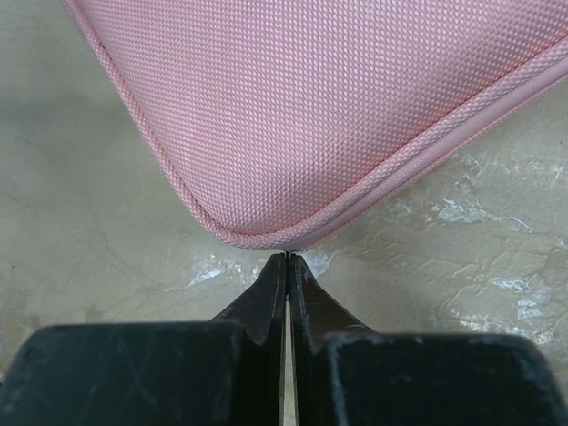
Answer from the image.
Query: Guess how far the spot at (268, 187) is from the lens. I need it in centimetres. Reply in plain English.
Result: In this image, the depth of the spot at (268, 187) is roughly 11 centimetres.
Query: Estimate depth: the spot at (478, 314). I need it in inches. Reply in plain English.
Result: The spot at (478, 314) lies at roughly 7 inches from the camera.
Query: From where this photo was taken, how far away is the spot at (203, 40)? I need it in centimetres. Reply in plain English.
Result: In camera coordinates, the spot at (203, 40) has a depth of 11 centimetres.
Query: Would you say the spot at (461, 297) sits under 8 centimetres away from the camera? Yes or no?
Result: no
